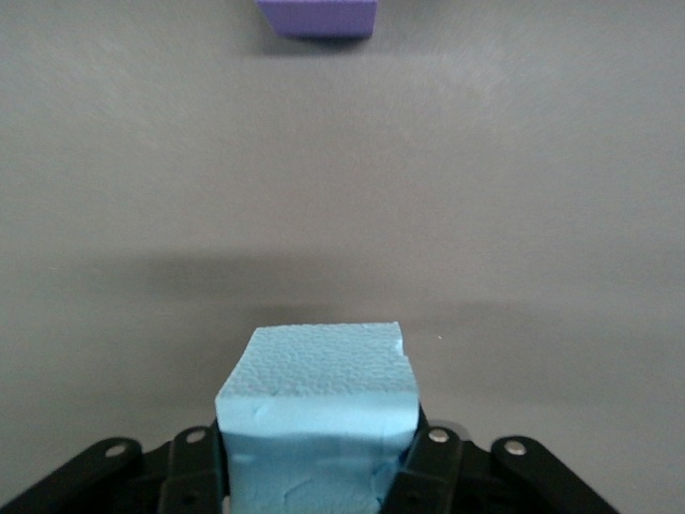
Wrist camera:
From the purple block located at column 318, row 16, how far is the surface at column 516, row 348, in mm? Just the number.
255
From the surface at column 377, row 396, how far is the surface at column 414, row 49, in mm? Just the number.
223
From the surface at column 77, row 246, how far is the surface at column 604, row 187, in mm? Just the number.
363
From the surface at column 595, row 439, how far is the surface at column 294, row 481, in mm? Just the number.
294
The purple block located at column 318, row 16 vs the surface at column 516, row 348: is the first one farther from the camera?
No.
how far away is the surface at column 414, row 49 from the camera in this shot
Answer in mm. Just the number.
259
